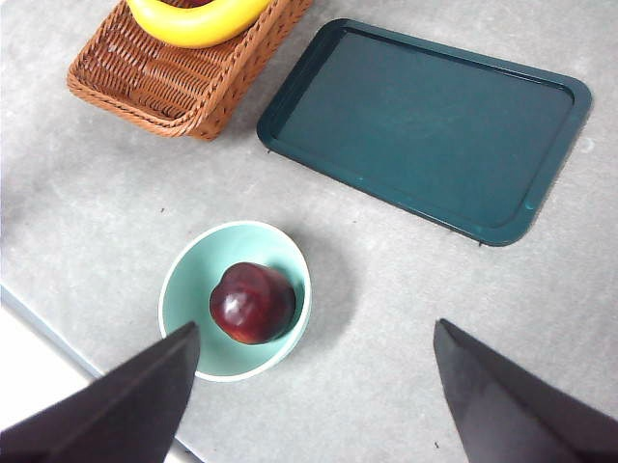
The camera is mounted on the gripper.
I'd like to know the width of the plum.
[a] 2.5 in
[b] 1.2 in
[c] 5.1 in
[a]
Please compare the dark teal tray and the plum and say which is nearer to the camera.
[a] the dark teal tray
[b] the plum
[b]
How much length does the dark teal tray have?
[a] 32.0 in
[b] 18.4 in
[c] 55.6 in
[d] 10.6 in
[d]
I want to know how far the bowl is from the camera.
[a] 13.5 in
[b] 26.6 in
[a]
